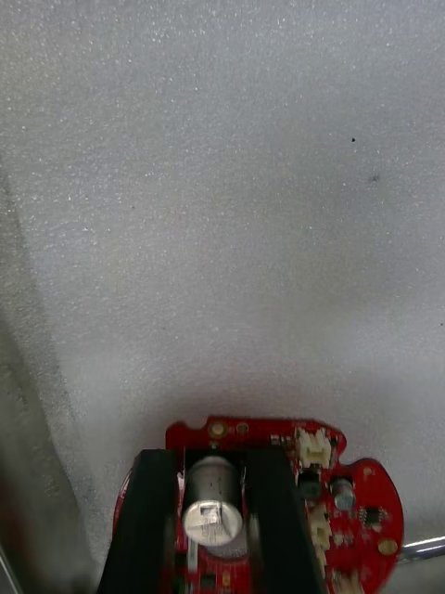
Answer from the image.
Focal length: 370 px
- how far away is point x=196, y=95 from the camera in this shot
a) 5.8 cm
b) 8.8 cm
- b
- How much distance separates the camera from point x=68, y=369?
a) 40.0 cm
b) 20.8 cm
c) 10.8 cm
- c
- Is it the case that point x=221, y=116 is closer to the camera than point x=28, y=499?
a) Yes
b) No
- a
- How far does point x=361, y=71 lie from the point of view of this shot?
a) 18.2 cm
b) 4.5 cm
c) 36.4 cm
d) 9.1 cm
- d
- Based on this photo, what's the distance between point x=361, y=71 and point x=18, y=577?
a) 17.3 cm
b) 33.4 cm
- a
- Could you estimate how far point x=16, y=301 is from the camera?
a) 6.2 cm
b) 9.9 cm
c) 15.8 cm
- b
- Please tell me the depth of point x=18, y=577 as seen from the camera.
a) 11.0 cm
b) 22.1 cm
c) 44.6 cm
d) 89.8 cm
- a
